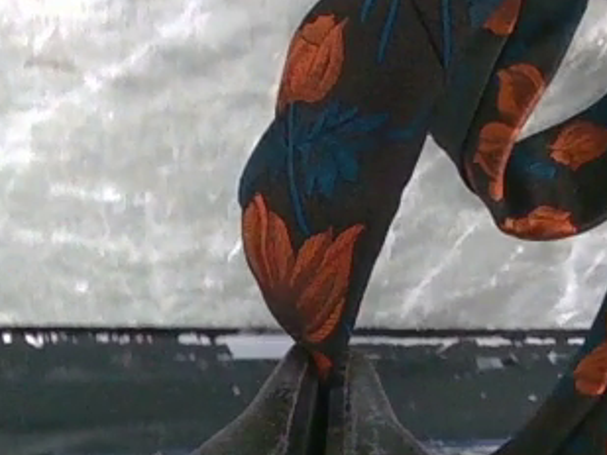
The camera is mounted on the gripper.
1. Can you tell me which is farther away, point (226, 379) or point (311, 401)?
Point (226, 379)
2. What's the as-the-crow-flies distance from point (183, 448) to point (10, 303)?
Roughly 3.7 inches
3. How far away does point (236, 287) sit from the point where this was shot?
Roughly 11.8 inches
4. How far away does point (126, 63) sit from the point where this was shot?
Roughly 9.8 inches
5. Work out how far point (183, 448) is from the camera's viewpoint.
Roughly 13.3 inches
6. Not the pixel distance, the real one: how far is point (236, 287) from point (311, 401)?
Roughly 7.5 inches
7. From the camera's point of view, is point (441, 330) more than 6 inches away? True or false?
True
